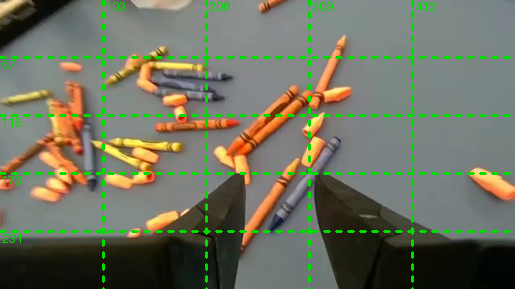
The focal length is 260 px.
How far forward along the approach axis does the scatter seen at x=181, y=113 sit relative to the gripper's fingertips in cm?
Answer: approx. 16.7 cm
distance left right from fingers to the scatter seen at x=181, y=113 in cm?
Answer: 8.8 cm to the left
